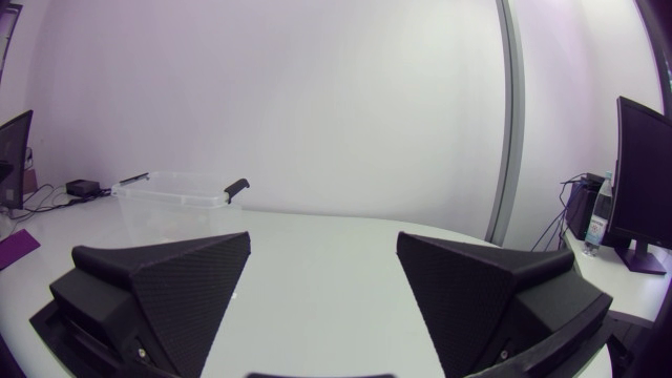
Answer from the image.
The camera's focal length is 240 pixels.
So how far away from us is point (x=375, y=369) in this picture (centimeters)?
23.4 cm
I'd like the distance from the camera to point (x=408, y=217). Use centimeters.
83.5 cm
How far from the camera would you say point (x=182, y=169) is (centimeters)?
80.5 cm
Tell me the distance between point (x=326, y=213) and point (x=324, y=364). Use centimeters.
60.2 cm
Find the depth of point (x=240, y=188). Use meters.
0.439 m
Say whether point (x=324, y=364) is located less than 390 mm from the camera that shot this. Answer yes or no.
yes
